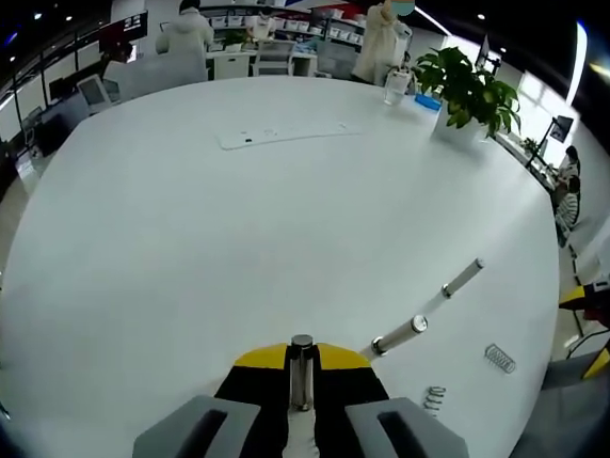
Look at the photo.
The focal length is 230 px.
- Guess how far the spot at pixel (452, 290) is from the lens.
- It's roughly 7.6 inches from the lens.
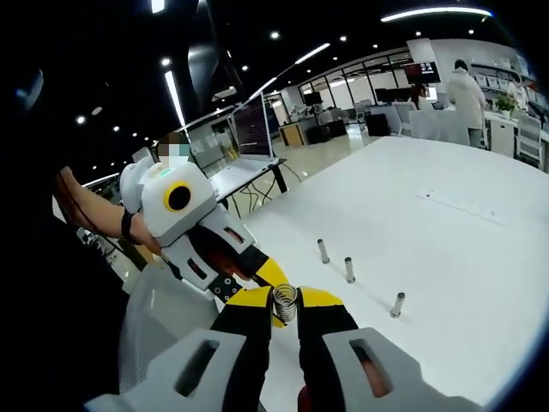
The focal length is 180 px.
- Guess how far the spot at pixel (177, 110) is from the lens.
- It's roughly 152.4 inches from the lens.
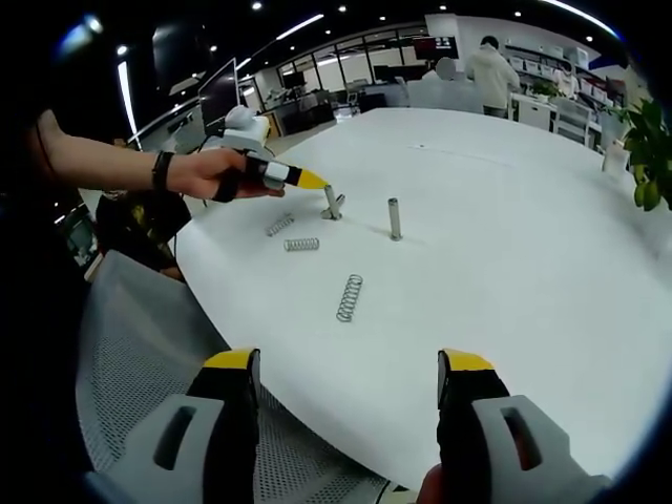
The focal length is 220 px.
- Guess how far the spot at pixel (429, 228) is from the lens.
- It's roughly 11.4 inches from the lens.
